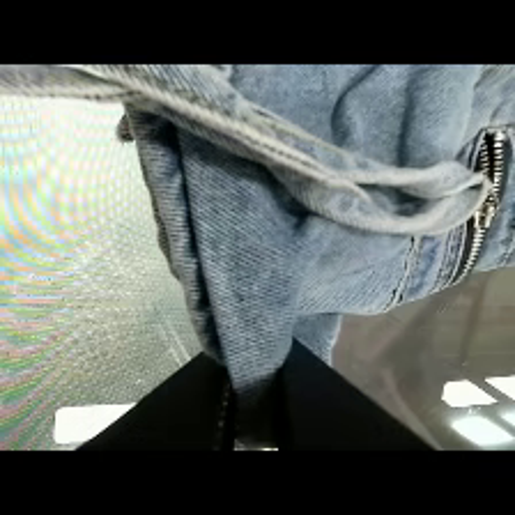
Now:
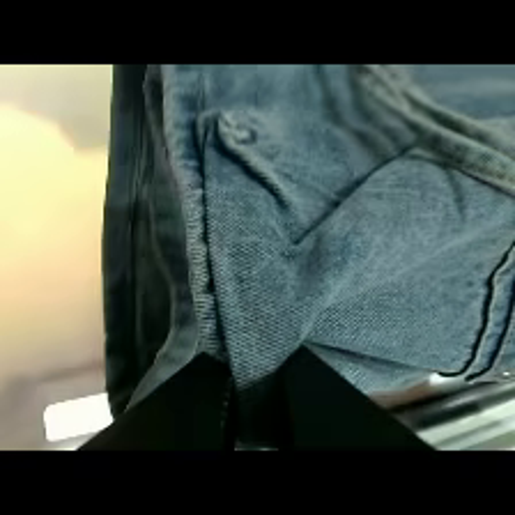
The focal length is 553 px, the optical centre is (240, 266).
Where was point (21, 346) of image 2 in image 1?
[140, 313]
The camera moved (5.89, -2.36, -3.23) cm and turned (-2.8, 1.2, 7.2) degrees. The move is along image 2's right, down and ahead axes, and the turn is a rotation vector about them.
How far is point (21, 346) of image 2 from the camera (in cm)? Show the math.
In image 1: (140, 313)
Lens distortion: small
Corrected for the turn = (140, 313) rotated by (2.8, -1.2, -7.2) degrees = (133, 299)
Disparity in x = 133 - 21 = 112 px
Pixels from centre = 133 - 240 = -107 px
Depth = (focal length × move right - pixels from centre × move ahead) / disparity = (553 × 5.89 - (-107) × (-3.23)) / 112 = (3257.17 - 345.61) / 112 = 2911.56 / 112 = 26.0 cm
